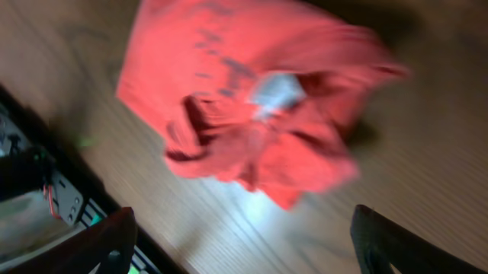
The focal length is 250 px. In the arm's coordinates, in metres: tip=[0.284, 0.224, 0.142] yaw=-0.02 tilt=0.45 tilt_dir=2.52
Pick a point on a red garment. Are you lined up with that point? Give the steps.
Red garment: at (209, 45)
Where the gripper would land: (294, 157)
Error right in the picture ≈ -0.066 m
Error up in the picture ≈ 0.086 m
Picture right, in the arm's axes = (cos(yaw), sin(yaw)) = (cos(-0.02), sin(-0.02)) = (1.000, -0.020)
Picture up, in the arm's axes = (-sin(yaw), cos(yaw)) = (0.020, 1.000)
Move = error right × picture right + error up × picture up = -0.066 × (1.000, -0.020) + 0.086 × (0.020, 1.000) = (-0.064, 0.087) m
Target = tip + move = (0.284, 0.224) + (-0.064, 0.087) = (0.220, 0.311) m
Distance to move = √((-0.064)² + 0.087²) = 0.108 m
Lined up (within 0.02 m)? 0.108 ≥ 0.02, so no
